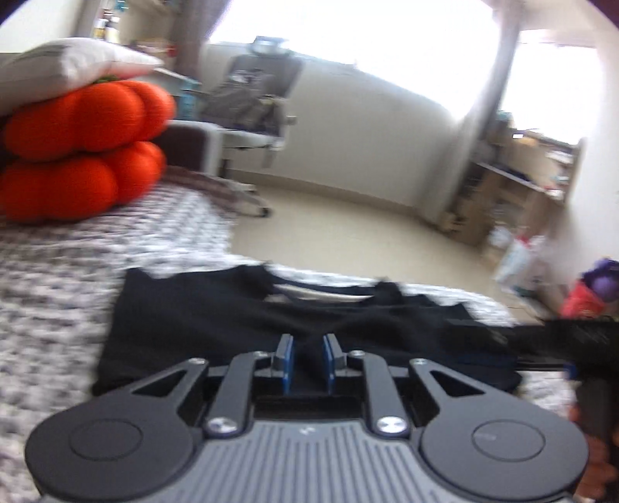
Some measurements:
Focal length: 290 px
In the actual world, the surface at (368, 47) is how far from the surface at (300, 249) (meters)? 1.79 m
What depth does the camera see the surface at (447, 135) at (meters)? 2.12 m
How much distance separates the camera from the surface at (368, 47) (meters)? 1.74 m
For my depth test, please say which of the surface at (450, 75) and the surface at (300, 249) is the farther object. The surface at (450, 75)
